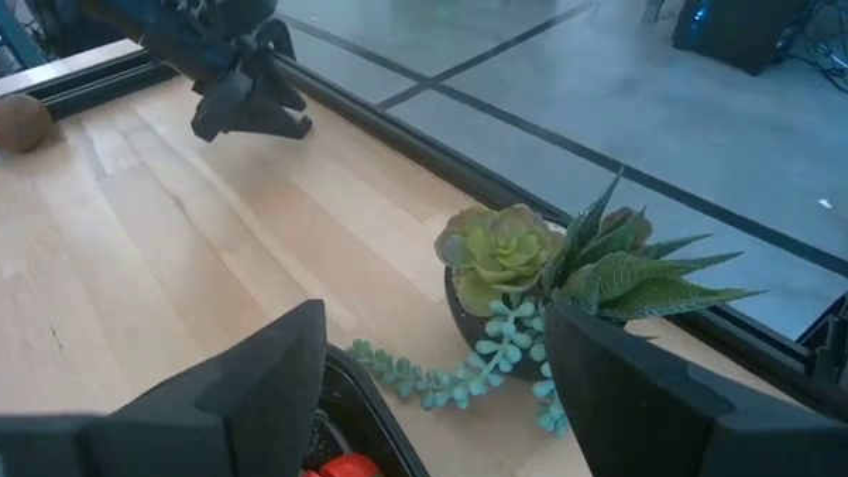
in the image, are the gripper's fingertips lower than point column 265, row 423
No.
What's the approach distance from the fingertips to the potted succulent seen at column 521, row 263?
About 12.5 cm.
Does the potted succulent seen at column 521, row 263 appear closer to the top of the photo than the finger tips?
Yes.
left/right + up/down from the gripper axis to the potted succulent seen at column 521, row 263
5.3 cm right; 3.3 cm down.
